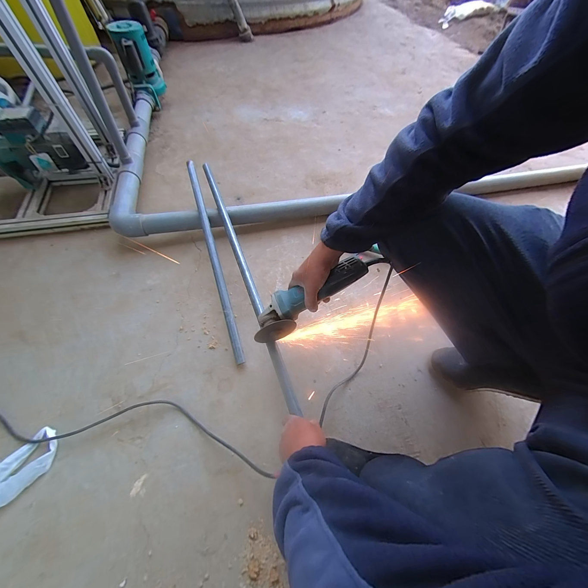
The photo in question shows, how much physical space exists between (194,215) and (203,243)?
0.311 feet

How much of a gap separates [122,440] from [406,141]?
794 millimetres

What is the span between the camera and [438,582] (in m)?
0.142

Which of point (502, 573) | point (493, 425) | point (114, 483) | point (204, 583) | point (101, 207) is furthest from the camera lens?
point (101, 207)

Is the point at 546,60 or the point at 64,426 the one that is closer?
the point at 546,60

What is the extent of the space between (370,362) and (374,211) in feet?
1.402

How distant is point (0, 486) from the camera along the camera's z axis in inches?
18.91

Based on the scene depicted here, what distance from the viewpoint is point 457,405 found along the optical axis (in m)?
0.630

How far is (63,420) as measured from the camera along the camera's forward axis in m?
0.563

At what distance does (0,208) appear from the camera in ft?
2.861

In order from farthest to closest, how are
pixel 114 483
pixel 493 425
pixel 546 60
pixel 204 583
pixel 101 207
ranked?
pixel 101 207 → pixel 493 425 → pixel 114 483 → pixel 204 583 → pixel 546 60

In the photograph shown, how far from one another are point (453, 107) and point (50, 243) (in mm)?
1106

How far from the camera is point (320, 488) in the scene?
26.5cm

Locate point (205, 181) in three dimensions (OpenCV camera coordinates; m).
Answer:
(-0.378, -0.481, 1.056)

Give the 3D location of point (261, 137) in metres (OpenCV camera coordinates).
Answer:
(-0.154, -0.741, 1.173)

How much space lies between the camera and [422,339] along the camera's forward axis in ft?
2.297

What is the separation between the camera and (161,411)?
1.927ft

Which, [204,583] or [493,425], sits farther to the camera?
[493,425]

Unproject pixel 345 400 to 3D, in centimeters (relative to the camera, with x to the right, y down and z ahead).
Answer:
(12.9, 26.6, 62.1)

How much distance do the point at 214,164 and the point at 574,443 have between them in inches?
47.90

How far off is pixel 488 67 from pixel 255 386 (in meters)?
0.672

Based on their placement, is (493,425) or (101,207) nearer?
(493,425)

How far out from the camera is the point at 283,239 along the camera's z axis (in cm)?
87.2
